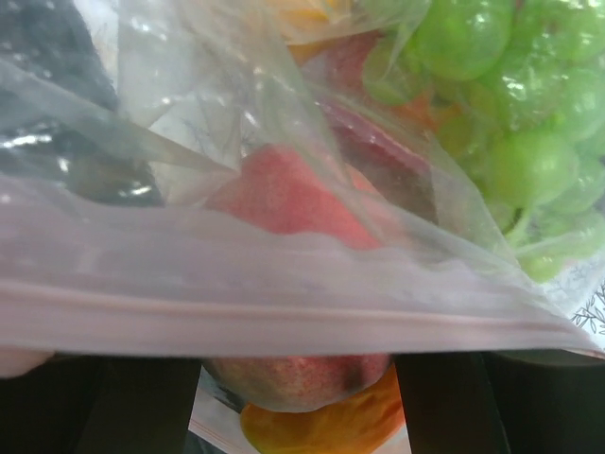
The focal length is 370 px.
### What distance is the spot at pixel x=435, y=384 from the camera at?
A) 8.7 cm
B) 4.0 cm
A

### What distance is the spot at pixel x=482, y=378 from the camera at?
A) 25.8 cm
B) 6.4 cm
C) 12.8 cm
B

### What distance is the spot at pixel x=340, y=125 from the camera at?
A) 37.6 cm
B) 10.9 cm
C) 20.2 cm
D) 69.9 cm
C

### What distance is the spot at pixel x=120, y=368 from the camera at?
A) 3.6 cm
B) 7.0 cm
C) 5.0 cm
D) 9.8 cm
B

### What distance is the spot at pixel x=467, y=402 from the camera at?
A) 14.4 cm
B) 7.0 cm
B

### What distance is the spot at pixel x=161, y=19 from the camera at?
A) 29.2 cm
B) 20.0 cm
B

